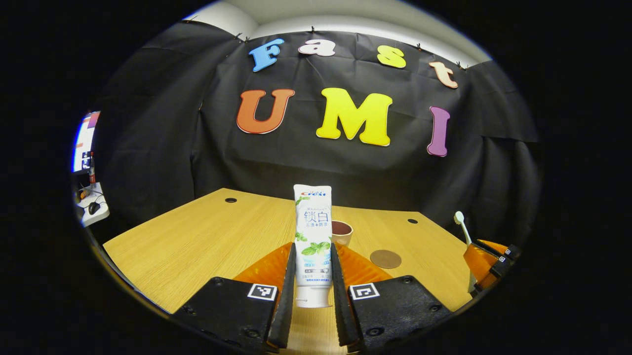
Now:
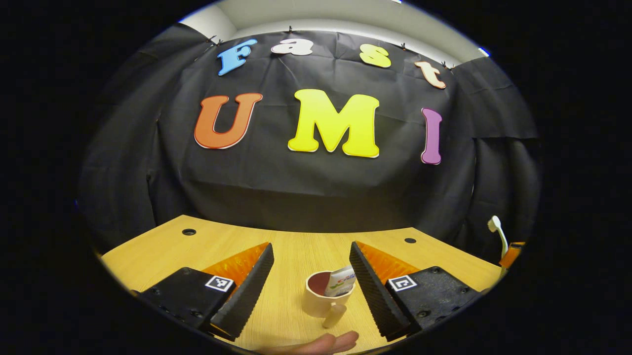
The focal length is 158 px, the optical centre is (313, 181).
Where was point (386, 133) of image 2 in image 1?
[397, 127]
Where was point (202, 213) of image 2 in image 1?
[240, 186]
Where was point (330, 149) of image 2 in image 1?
[349, 137]
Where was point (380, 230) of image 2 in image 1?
[388, 208]
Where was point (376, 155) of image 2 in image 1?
[387, 144]
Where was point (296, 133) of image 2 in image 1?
[322, 124]
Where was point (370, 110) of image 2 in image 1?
[384, 106]
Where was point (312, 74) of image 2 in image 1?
[335, 74]
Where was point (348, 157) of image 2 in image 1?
[364, 144]
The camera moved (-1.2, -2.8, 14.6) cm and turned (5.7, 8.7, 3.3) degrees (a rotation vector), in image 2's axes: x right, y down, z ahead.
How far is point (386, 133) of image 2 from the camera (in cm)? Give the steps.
Same point in image 1: (397, 127)
Lens distortion: too large to triangulate
Depth by eye ≈ 54.9 cm
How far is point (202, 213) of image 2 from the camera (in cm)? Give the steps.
Same point in image 1: (240, 186)
Lens distortion: too large to triangulate
Depth by eye ≈ 53.2 cm
